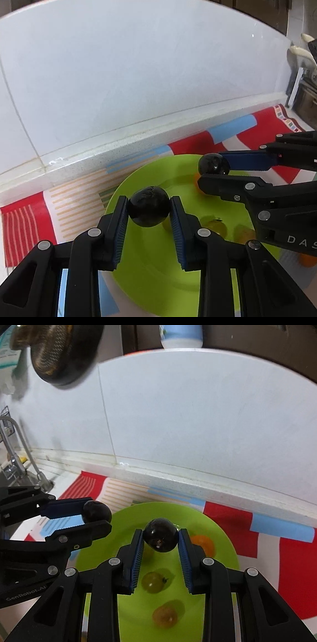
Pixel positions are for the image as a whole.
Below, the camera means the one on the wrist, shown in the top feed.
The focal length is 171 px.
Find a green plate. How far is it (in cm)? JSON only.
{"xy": [151, 271], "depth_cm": 14.5}
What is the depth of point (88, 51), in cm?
14.8
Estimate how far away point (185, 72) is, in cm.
22.3
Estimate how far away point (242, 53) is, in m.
0.243
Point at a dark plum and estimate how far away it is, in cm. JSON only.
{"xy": [149, 209], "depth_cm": 10.0}
